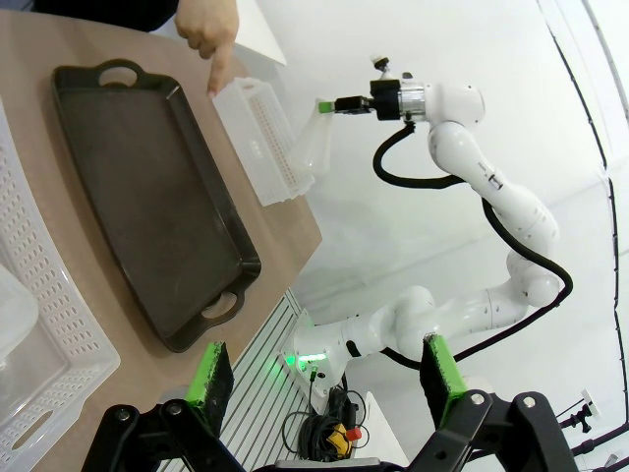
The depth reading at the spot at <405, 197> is 1.7 m.
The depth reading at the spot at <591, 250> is 1.5 m.
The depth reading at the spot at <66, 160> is 0.3 m.
